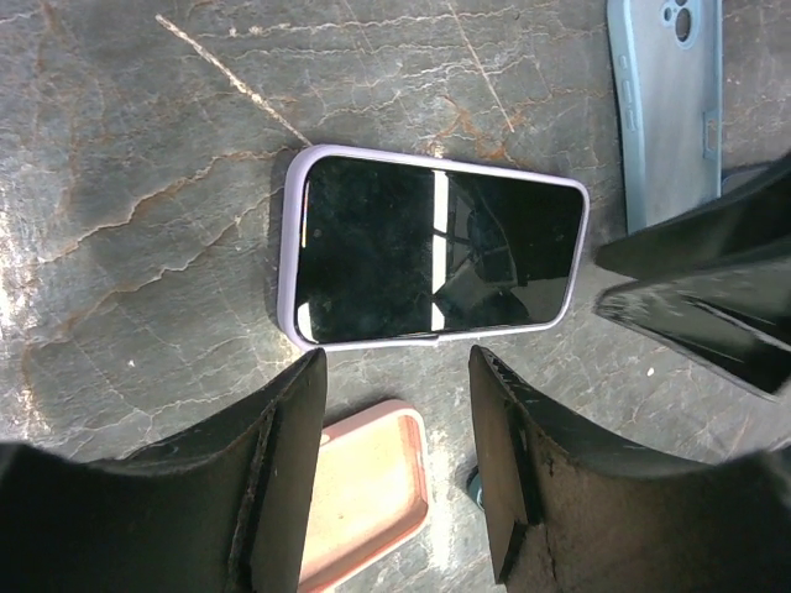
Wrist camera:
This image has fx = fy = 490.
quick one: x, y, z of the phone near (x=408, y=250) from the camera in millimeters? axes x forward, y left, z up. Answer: (191, -2, 19)
